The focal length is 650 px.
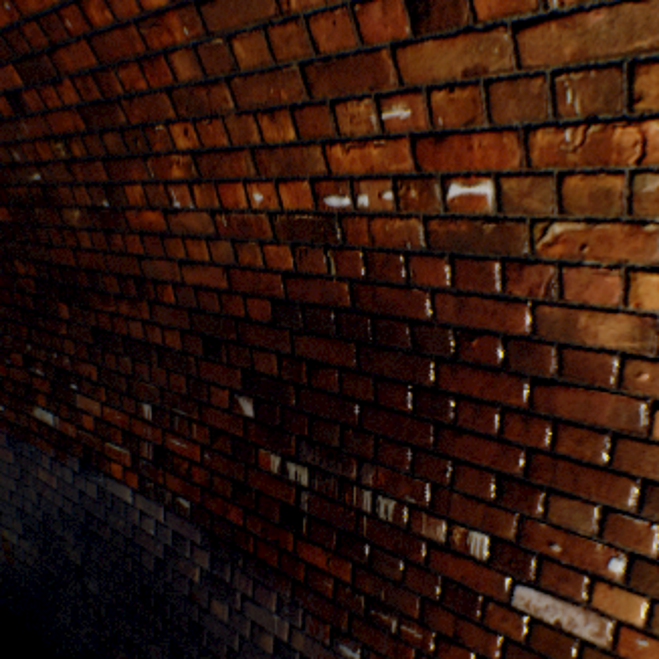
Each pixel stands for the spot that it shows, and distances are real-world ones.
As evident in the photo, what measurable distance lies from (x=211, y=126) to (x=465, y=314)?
0.93 m

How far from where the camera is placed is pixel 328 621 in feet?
7.06

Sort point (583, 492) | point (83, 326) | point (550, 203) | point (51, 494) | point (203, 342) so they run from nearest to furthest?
point (550, 203) < point (583, 492) < point (203, 342) < point (83, 326) < point (51, 494)

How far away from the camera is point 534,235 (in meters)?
1.42

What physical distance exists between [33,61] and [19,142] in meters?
0.56

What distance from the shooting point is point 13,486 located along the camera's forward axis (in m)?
3.98

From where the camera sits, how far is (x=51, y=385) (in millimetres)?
3519

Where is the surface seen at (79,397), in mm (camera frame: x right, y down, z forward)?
(-1295, 368, 3297)

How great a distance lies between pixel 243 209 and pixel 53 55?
86 centimetres

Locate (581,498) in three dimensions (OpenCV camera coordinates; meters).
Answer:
(0.60, 0.41, 1.51)

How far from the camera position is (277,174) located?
1.87 metres

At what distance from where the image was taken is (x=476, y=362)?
1643 mm

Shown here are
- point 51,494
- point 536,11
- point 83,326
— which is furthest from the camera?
point 51,494

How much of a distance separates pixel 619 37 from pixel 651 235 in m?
0.35

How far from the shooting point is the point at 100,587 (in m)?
3.31

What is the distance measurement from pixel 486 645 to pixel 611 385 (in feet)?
2.77

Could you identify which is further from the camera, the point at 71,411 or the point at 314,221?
the point at 71,411

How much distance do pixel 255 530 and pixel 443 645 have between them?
0.86 m

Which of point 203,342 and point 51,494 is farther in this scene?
point 51,494

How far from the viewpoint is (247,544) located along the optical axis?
7.99 ft

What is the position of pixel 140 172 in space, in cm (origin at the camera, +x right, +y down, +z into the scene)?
(-66, -52, 232)

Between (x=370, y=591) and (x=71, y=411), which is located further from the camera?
(x=71, y=411)

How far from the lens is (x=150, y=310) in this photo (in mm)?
2670
